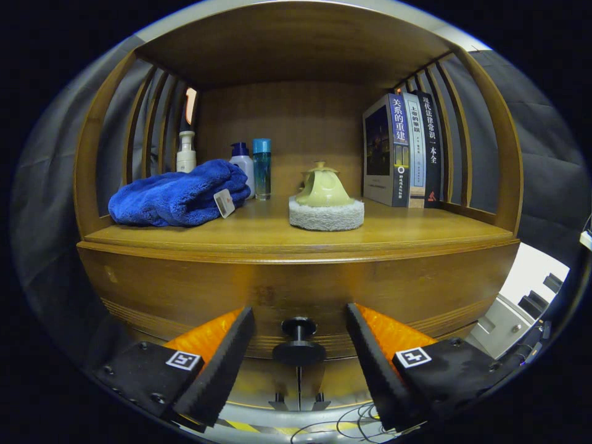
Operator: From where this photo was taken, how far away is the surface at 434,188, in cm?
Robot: It's roughly 30.1 cm from the lens.
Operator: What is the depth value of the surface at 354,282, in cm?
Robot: Looks like 13.9 cm.
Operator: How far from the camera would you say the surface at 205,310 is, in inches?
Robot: Its depth is about 5.7 in.
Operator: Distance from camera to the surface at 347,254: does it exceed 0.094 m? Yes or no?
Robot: Yes.
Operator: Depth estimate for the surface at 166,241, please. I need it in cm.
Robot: The surface at 166,241 sits about 15.6 cm away.
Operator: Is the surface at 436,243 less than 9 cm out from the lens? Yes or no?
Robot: No.
